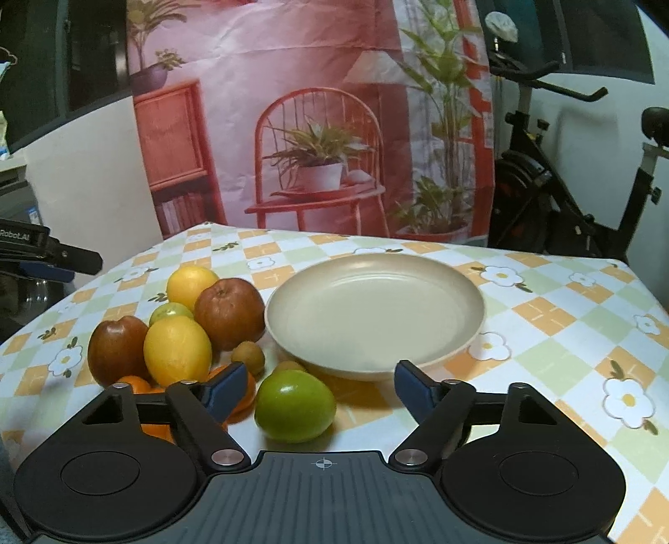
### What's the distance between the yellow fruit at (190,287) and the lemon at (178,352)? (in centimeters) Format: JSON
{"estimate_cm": 11.3}

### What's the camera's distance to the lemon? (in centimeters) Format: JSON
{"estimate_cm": 20.9}

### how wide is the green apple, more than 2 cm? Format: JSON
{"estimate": true}

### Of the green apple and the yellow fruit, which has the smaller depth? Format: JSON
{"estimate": "green apple"}

